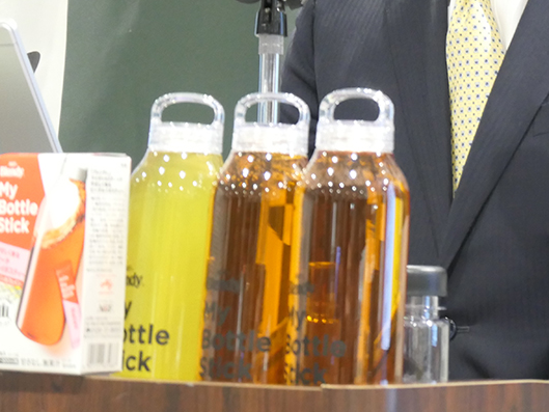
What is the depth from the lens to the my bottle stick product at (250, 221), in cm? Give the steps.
Opposite edges: (266, 92), (244, 382)
Actual span parallel to the image plane: about 19.5 cm
Span in pixels = sqrt((266 - 244)^2 + (382 - 92)^2) = 291 px
Focal length: about 2250 px
Depth = focal length * actual span / span in pixels = 2250 * 19.5 / 291 = 150.8 cm
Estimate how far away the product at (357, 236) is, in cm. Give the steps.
Opposite edges: (360, 88), (345, 384)
Actual span parallel to the image plane: about 19.4 cm
Span in pixels = sqrt((360 - 345)^2 + (384 - 88)^2) = 296 px
Depth = focal length * actual span / span in pixels = 2250 * 19.4 / 296 = 147.5 cm
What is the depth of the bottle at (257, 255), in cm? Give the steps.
Opposite edges: (268, 92), (246, 383)
Actual span parallel to the image plane: about 19.6 cm
Span in pixels = sqrt((268 - 246)^2 + (383 - 92)^2) = 292 px
Depth = focal length * actual span / span in pixels = 2250 * 19.6 / 292 = 151.0 cm
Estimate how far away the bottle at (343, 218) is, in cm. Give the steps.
Opposite edges: (362, 87), (345, 384)
Actual span parallel to the image plane: about 19.4 cm
Span in pixels = sqrt((362 - 345)^2 + (384 - 87)^2) = 297 px
Depth = focal length * actual span / span in pixels = 2250 * 19.4 / 297 = 147.0 cm
